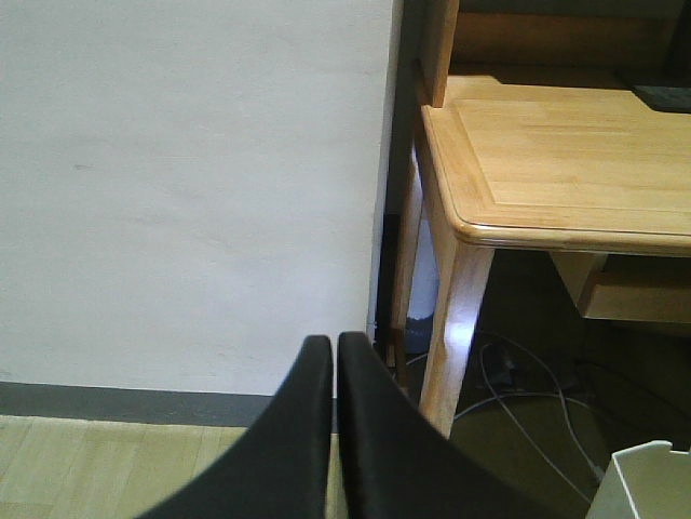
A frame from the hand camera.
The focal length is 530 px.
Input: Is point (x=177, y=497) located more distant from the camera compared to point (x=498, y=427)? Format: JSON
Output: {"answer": false}
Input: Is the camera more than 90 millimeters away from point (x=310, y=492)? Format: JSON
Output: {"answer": false}
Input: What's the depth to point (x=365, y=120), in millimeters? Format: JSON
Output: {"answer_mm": 754}
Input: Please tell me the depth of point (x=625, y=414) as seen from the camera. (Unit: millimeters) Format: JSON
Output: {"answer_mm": 1242}
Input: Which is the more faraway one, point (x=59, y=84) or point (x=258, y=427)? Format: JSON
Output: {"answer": "point (x=59, y=84)"}
